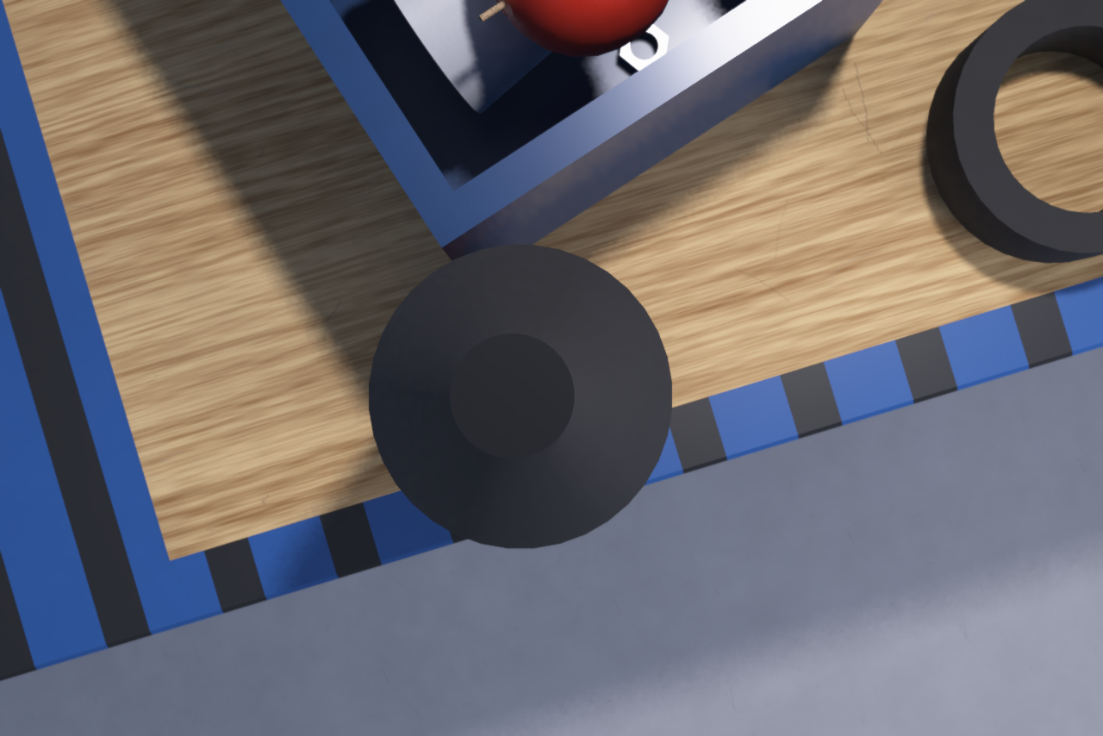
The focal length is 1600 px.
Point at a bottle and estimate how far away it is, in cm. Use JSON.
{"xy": [520, 396], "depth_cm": 38.2}
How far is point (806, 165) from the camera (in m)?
0.695
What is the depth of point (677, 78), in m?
0.525
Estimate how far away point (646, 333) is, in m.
0.454
